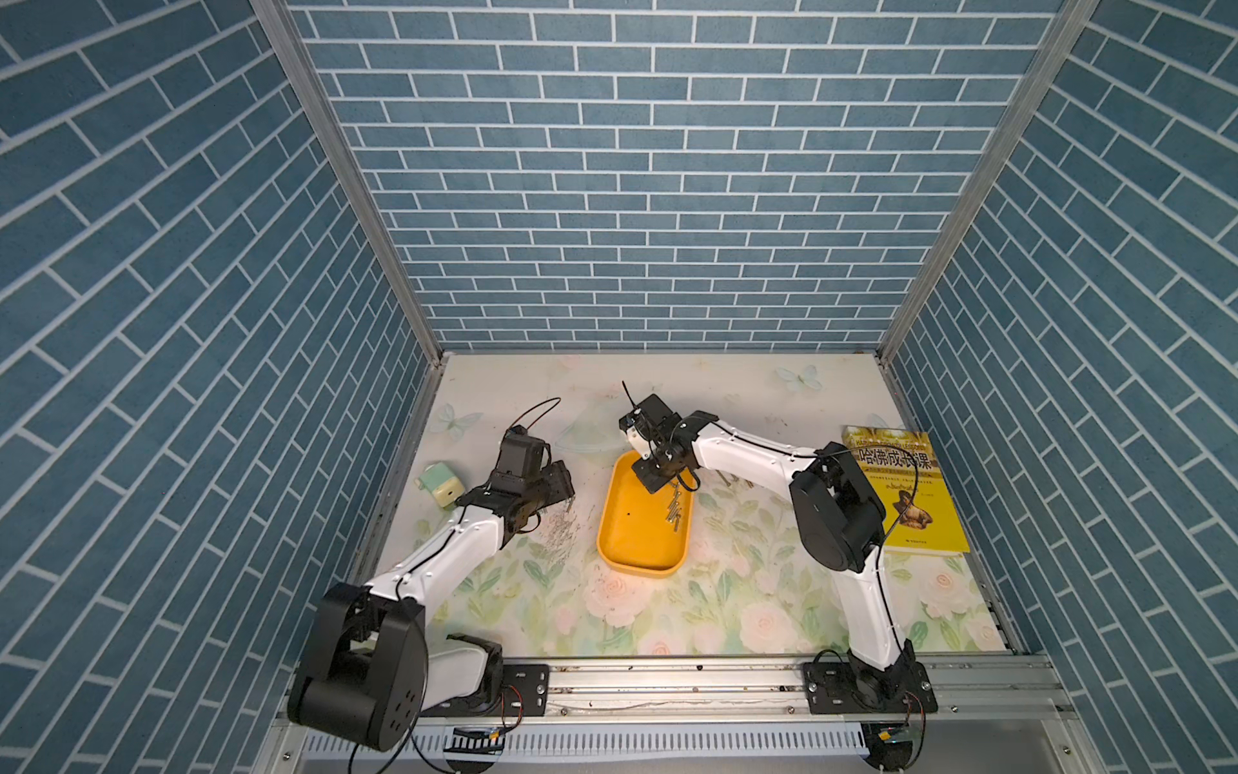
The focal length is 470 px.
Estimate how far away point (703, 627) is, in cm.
81.8
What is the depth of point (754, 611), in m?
0.838
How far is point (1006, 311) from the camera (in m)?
0.867
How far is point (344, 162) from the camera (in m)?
0.866
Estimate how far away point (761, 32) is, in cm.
73.9
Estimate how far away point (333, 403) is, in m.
0.863
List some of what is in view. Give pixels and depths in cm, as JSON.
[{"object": "aluminium mounting rail", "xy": [968, 687], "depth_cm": 77.0}, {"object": "white slotted cable duct", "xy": [834, 738], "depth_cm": 71.6}]
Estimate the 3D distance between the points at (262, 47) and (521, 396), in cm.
73.1
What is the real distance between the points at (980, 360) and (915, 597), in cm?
47.4
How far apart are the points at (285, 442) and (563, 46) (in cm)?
76.3
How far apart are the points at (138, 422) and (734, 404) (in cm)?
97.6
